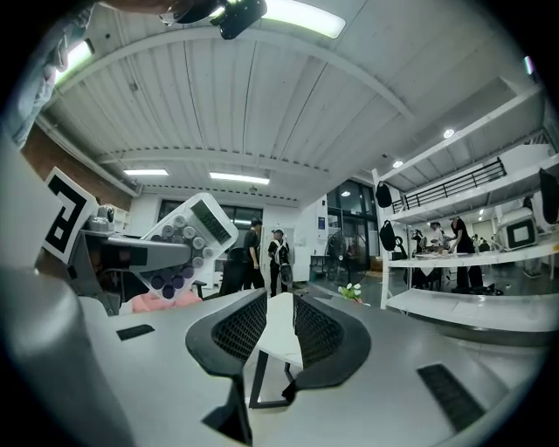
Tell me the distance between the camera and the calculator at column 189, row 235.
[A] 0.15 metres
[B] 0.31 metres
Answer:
A
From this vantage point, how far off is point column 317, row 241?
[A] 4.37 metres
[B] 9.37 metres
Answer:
A
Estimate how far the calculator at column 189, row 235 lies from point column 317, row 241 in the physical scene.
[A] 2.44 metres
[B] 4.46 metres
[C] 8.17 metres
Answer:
B
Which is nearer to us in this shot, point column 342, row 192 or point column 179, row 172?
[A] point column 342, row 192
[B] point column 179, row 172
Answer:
B
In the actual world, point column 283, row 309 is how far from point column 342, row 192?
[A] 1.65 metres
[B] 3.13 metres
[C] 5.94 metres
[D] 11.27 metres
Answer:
C
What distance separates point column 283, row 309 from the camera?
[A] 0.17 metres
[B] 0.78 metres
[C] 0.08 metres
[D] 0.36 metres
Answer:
B
